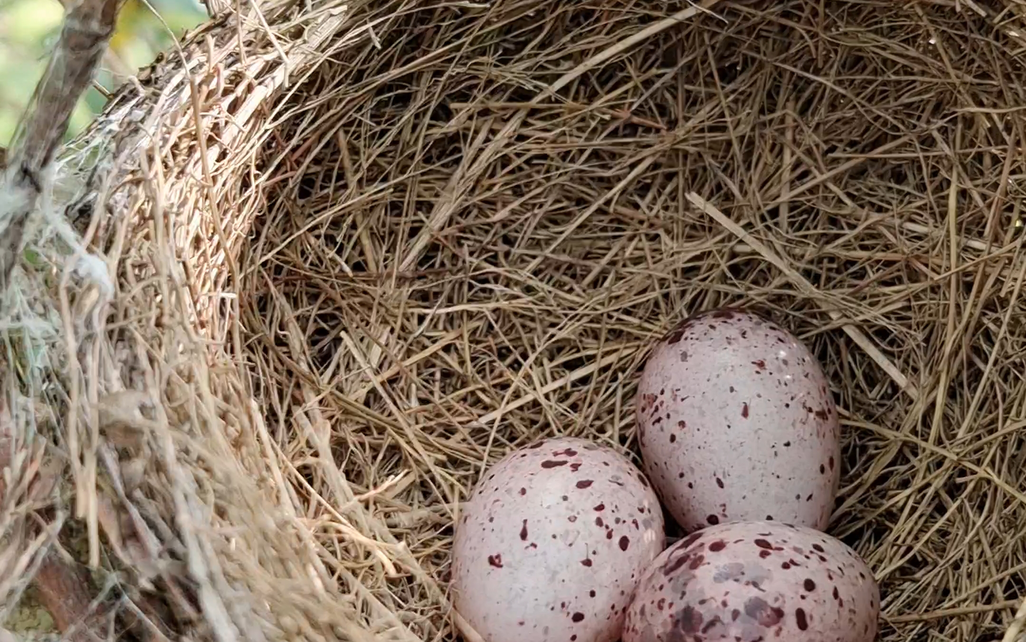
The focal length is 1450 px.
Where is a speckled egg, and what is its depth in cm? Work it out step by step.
Location: (738, 424)
Edge pixels: (678, 325), (802, 525)
Size in pixels = √((802 - 678)² + (525 - 325)²) = 235 px
True size ≈ 2.1 cm
Distance = focal length · true size / size in pixels = 1450 · 2.1 / 235 = 13.0 cm
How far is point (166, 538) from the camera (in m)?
0.111
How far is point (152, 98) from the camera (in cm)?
13.0
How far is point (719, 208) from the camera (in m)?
0.148
